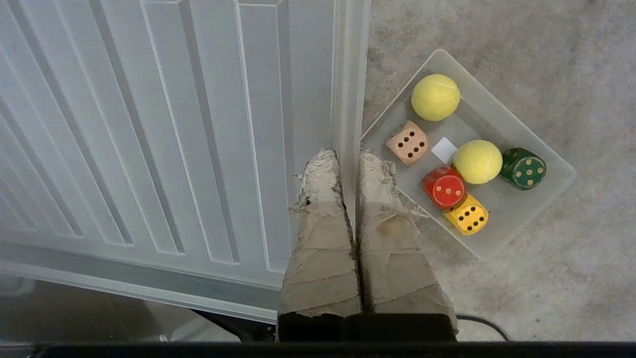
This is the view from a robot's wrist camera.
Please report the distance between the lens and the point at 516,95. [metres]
About 0.48 m from the camera.
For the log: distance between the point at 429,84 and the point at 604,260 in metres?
It comes to 0.43 m.
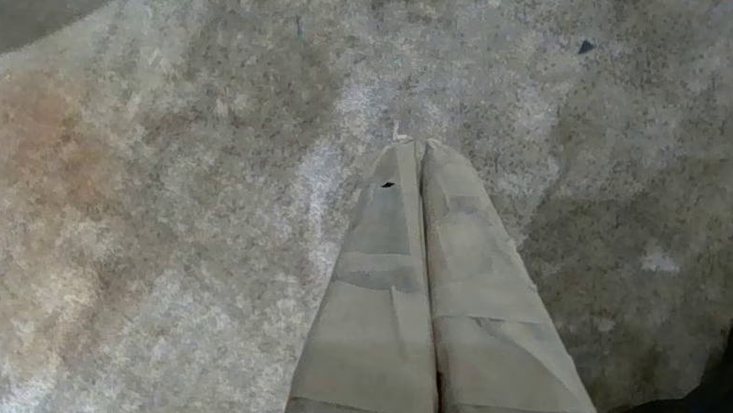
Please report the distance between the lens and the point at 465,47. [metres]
About 0.52 m from the camera.
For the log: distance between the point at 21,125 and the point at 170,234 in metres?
It comes to 0.17 m.
